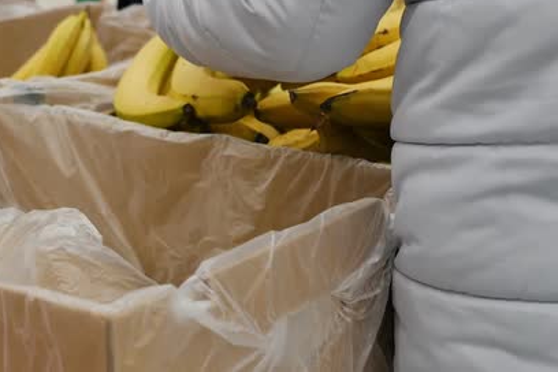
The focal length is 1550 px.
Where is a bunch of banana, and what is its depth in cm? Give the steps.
Pixel: (178, 92)
Opposite edges: (119, 82), (255, 105)
Size in pixels = sqrt((255 - 119)^2 + (105 - 82)^2) = 138 px
True size: about 19.5 cm
Distance = focal length * true size / size in pixels = 1550 * 19.5 / 138 = 219.0 cm
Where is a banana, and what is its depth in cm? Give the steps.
Pixel: (149, 88)
Opposite edges: (149, 125), (152, 38)
Size in pixels = sqrt((152 - 149)^2 + (125 - 38)^2) = 87 px
True size: about 12.6 cm
Distance = focal length * true size / size in pixels = 1550 * 12.6 / 87 = 224.5 cm
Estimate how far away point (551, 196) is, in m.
1.657
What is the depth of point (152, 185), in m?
2.173
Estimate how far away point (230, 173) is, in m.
2.105
